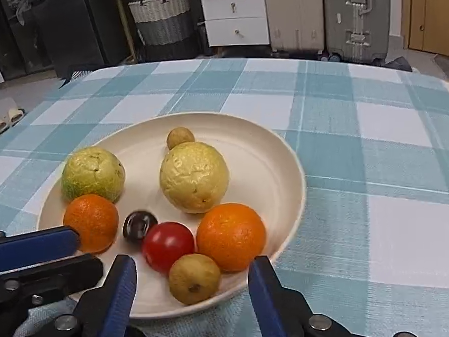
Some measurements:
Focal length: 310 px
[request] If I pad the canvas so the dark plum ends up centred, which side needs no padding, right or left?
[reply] right
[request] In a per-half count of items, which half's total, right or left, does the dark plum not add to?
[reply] right
